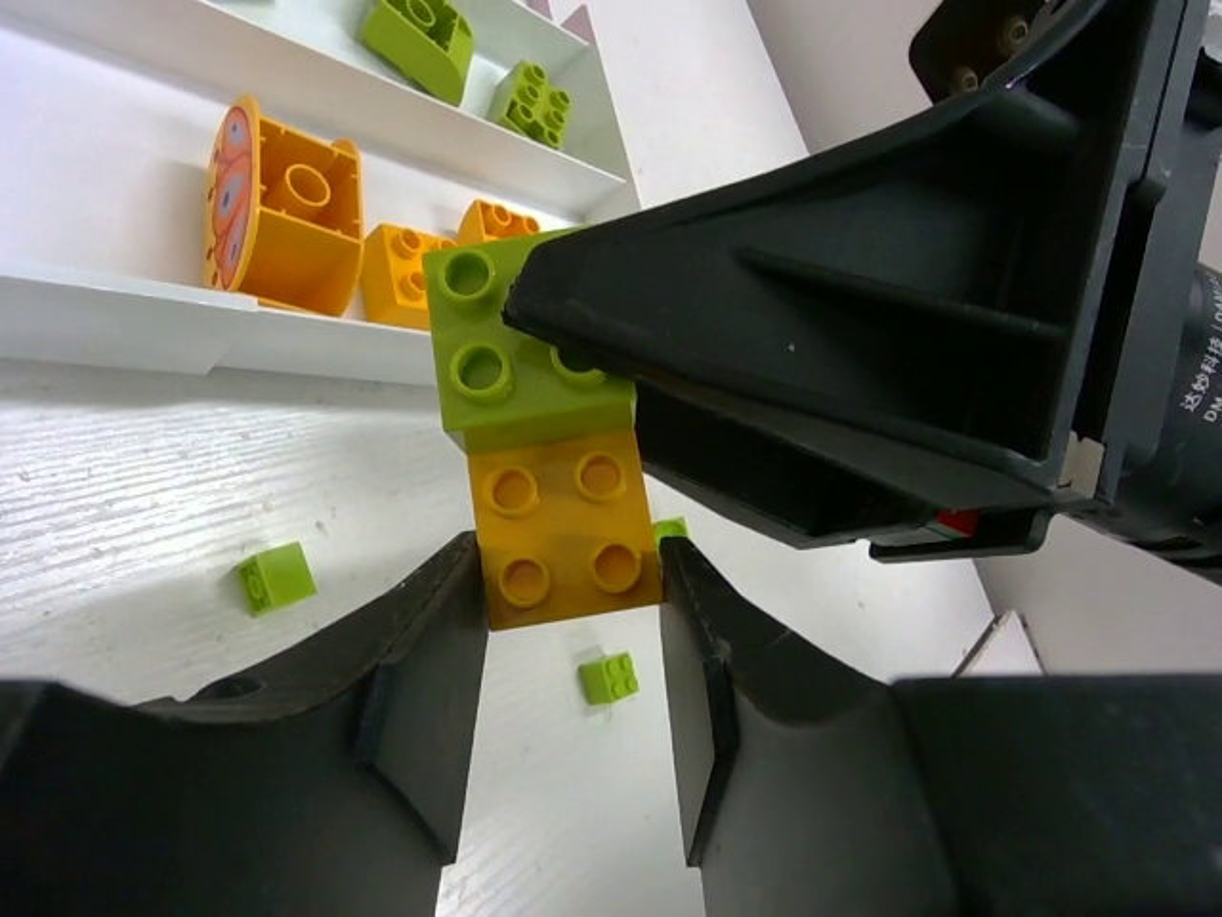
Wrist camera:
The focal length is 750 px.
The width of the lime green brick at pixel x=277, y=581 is 19 mm.
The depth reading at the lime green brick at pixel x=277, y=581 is 201 mm.
